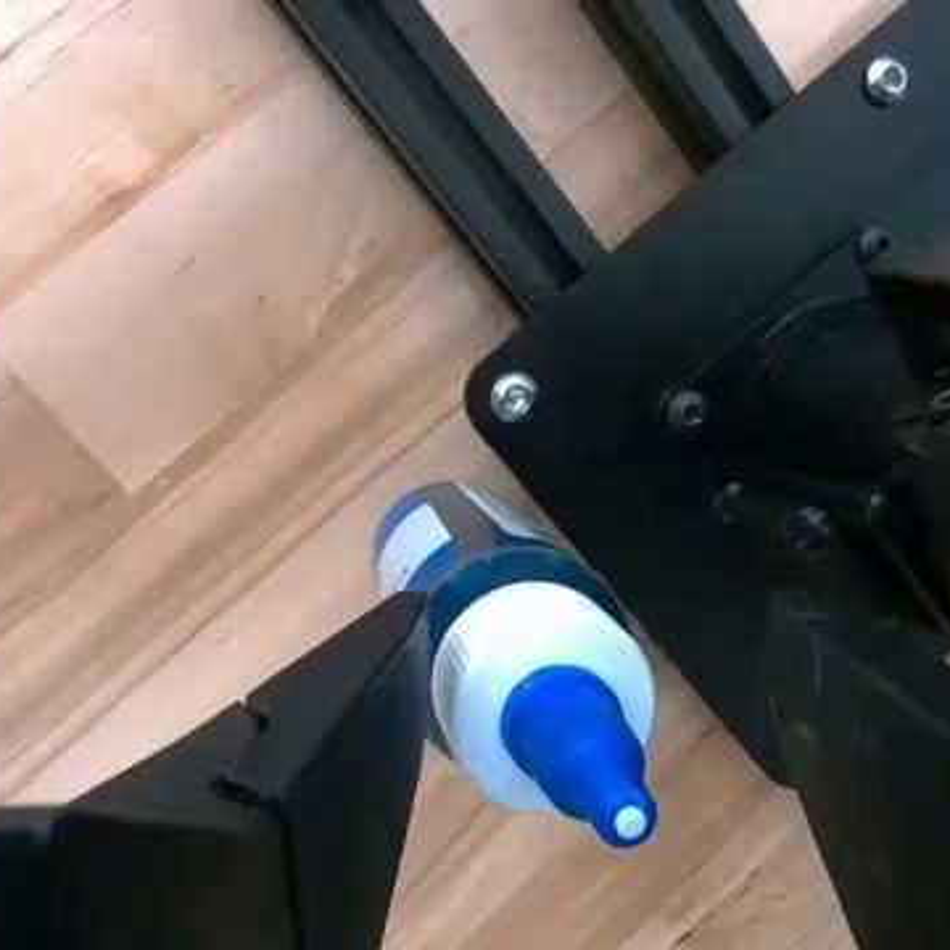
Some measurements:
<question>I need to center on the blue bottle near <513, 658>. Shift left or right? Tell me briefly.</question>
<answer>From what I can see, left.</answer>
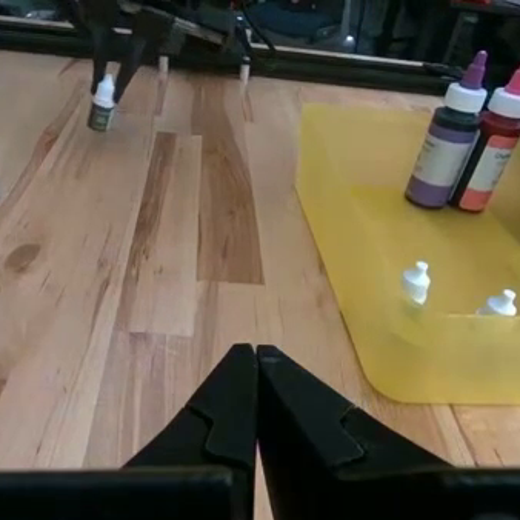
<question>I need to center on the red bottle near <499, 137>. Shift left or right? Tell me briefly.</question>
<answer>From what I can see, right.</answer>
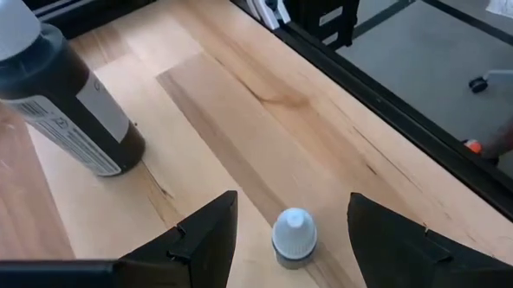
<question>I need to center on the larger dark bottle near <58, 96>. Shift left or right? Tell me briefly.</question>
<answer>From what I can see, left.</answer>
